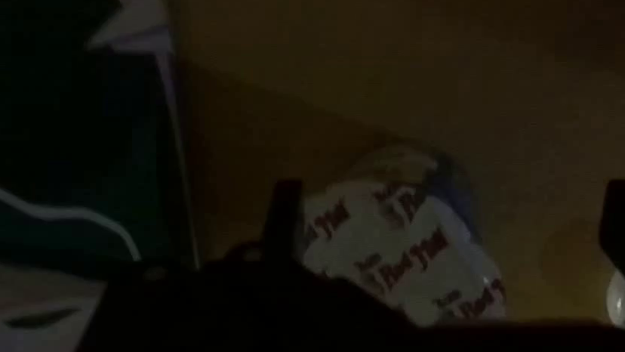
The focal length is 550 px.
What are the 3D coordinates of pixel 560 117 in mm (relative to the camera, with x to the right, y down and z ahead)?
(120, -28, 258)

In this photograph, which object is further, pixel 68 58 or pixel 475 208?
pixel 475 208

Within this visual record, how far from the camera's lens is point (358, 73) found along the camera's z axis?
0.281 m

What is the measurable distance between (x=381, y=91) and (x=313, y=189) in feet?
0.228

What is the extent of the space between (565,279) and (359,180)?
146 mm

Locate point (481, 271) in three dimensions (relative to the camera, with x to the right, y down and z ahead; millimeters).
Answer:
(64, 36, 208)

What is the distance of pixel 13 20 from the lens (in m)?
0.216

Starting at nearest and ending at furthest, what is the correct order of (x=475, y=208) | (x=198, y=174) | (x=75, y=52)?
1. (x=75, y=52)
2. (x=475, y=208)
3. (x=198, y=174)

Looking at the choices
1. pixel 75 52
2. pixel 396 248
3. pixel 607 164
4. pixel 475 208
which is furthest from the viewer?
pixel 475 208

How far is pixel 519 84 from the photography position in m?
0.258

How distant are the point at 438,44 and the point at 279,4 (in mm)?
83

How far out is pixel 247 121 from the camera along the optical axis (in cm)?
31.0

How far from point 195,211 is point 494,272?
19.0cm

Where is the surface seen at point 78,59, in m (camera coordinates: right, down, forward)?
(-0.097, -0.049, 0.236)

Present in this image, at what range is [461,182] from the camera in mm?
272

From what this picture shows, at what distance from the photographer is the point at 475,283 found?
209mm

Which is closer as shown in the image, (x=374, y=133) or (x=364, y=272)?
(x=364, y=272)

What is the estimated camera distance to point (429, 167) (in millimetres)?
249

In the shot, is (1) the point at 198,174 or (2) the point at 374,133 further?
(1) the point at 198,174

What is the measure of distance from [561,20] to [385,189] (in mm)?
120

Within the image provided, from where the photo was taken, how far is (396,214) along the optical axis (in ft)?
0.686

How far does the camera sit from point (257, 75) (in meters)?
0.298
